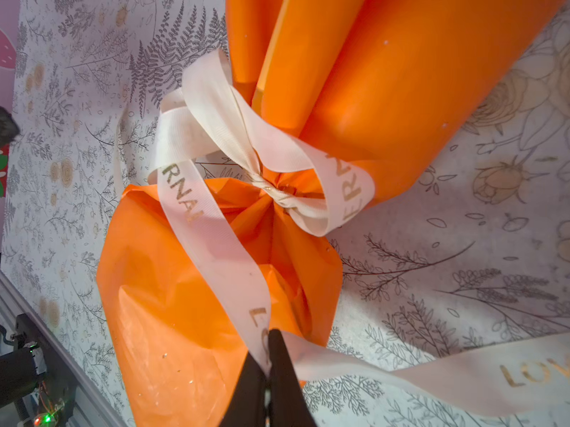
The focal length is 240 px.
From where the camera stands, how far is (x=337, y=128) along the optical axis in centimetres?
9.3

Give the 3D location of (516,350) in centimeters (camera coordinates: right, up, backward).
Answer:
(10.9, -6.1, -12.4)

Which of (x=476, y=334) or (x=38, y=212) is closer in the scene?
(x=476, y=334)

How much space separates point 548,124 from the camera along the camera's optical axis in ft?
0.387

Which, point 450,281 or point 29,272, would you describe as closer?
point 450,281

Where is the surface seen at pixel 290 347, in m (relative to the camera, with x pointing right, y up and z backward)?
(0.002, -0.049, -0.096)

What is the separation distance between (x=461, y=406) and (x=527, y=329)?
1.80 inches

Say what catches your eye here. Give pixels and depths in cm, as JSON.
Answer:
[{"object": "cream printed ribbon", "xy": [211, 237], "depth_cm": 11.2}]

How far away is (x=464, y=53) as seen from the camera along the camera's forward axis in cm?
8.2

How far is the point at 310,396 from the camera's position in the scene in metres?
0.169

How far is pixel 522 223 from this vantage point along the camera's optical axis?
12.3 centimetres

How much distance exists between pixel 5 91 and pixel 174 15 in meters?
0.506

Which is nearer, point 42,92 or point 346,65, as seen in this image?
point 346,65

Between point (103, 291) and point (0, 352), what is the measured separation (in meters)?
0.504

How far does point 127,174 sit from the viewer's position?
0.838 feet

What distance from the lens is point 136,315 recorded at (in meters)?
0.137

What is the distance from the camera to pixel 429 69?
83 millimetres

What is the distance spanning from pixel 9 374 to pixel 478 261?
54.6 centimetres
